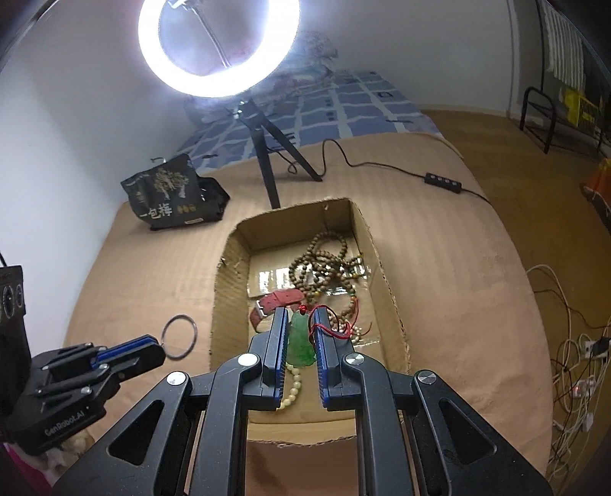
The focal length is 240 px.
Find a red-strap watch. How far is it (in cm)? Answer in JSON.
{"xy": [287, 298], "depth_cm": 23.2}
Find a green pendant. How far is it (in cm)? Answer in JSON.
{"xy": [300, 352], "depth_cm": 11.2}
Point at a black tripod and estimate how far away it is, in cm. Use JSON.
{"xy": [249, 112], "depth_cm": 30.8}
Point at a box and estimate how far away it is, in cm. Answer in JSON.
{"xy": [259, 250], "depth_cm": 34.4}
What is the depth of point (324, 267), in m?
0.289
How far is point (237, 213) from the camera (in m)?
0.431
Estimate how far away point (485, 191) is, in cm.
73.7
